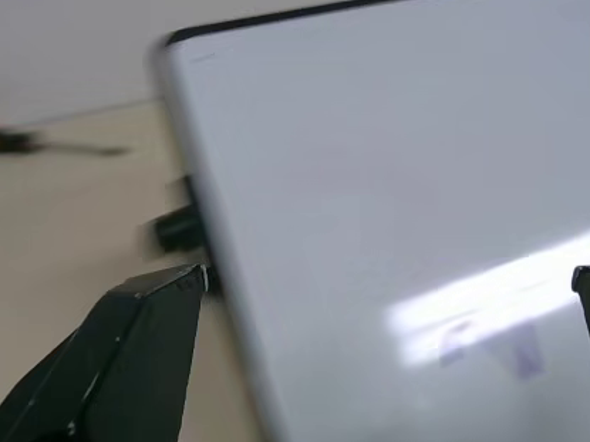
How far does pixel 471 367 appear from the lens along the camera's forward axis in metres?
0.157

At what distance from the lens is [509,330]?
0.162 m

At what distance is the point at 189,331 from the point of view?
98mm

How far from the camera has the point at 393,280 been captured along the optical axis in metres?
0.174

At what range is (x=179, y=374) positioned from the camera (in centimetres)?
9.1

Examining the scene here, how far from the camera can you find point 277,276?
0.176 meters
